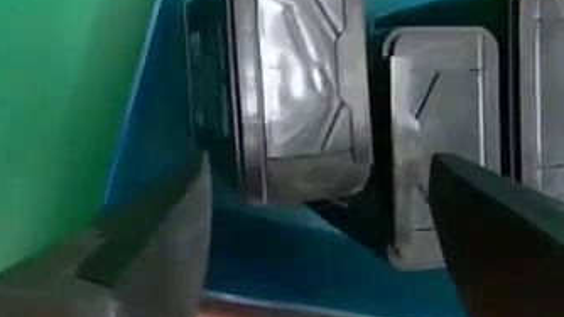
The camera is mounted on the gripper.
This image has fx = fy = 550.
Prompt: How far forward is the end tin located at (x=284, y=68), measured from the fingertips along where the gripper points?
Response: 0.018m

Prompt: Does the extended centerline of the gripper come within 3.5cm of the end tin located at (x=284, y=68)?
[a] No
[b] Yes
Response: [b]

